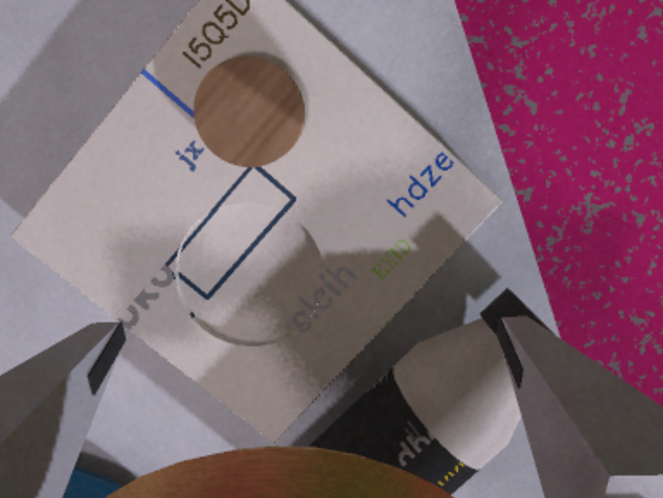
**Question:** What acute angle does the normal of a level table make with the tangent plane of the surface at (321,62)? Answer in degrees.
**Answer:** 90°

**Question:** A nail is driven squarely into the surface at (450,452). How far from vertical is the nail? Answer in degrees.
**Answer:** 3°

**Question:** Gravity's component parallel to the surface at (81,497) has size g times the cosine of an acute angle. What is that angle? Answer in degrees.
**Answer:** 90°

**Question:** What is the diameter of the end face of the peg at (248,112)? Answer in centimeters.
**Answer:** 3 cm

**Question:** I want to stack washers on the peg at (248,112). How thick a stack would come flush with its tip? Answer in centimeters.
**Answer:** 1 cm

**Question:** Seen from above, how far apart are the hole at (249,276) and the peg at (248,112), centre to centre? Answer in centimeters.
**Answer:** 6 cm

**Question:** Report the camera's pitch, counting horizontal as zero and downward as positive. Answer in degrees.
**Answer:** 76°

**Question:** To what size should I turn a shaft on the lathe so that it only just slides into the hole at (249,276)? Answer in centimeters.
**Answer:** 5 cm

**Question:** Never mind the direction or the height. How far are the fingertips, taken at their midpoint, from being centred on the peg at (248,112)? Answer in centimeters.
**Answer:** 6 cm

